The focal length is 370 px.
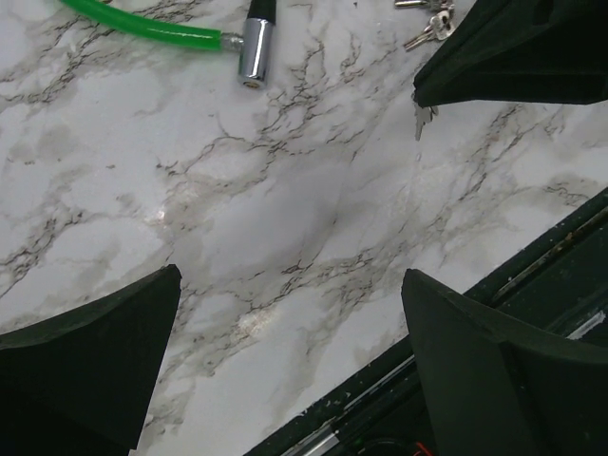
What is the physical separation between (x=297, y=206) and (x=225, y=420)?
0.588 ft

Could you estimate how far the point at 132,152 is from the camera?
0.263 m

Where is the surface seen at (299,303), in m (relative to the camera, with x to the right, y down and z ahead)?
(-0.005, 0.055, 0.290)

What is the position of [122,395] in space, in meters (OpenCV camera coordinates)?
(-0.052, 0.046, 0.104)

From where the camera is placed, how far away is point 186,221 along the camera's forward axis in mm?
273

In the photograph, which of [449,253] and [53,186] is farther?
[449,253]

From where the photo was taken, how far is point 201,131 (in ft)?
0.875

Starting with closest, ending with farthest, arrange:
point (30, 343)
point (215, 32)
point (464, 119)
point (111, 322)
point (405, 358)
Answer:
point (30, 343) → point (111, 322) → point (215, 32) → point (464, 119) → point (405, 358)

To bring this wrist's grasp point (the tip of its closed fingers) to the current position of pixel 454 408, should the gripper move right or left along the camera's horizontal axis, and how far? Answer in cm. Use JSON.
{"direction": "right", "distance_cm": 4.6}

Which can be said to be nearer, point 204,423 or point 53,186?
point 53,186

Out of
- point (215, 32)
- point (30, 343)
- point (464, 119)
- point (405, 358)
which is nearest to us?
point (30, 343)

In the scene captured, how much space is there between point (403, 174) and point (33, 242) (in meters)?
0.275

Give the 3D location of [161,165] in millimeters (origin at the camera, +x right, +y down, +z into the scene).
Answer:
(-104, -48, 266)

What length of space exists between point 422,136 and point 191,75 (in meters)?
0.176

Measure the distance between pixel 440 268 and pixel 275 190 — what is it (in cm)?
14.6

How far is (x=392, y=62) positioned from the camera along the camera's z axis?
0.276 metres

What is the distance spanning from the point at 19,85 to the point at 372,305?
29.8cm

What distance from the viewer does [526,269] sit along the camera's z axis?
0.312 metres

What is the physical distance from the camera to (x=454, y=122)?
0.939ft

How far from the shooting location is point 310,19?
0.872 feet

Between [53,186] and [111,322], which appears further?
[53,186]

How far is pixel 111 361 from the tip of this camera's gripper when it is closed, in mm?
70

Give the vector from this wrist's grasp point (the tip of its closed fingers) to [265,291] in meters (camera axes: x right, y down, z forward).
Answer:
(-0.025, 0.026, 0.136)

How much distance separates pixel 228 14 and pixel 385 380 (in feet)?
1.010

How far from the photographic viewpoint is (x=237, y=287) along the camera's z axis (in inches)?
11.14

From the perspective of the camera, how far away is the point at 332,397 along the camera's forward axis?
0.308 meters

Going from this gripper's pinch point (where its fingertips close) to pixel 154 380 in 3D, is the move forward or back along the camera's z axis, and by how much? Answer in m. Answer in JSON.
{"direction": "back", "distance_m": 0.022}
